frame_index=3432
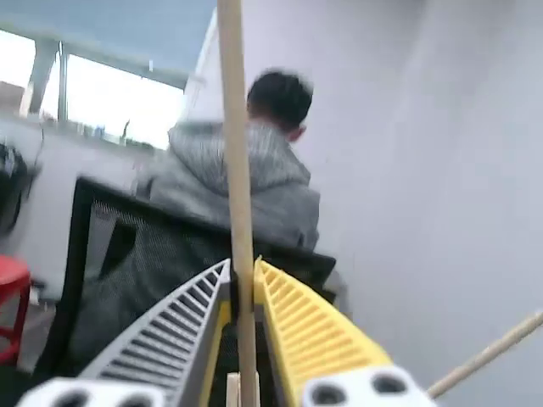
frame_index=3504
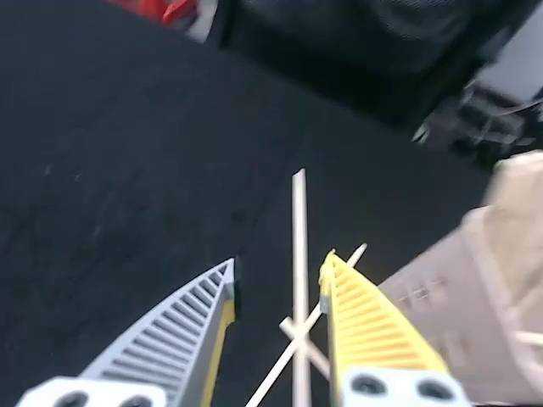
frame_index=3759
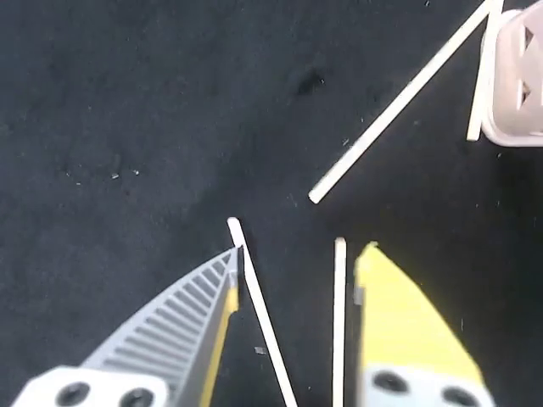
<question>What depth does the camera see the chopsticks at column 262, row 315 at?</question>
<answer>That's 0.22 meters.</answer>
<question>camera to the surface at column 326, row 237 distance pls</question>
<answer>Approximately 0.21 meters.</answer>
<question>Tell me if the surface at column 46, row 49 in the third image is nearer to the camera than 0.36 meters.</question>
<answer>Yes.</answer>
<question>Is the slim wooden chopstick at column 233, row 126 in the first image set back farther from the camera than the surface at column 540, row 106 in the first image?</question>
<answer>No.</answer>
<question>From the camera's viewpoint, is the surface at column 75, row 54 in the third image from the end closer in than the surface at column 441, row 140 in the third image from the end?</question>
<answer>No.</answer>
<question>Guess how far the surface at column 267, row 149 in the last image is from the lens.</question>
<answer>The depth is 0.21 meters.</answer>
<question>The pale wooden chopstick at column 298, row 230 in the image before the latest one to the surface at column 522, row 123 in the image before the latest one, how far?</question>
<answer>That's roughly 1.63 meters.</answer>
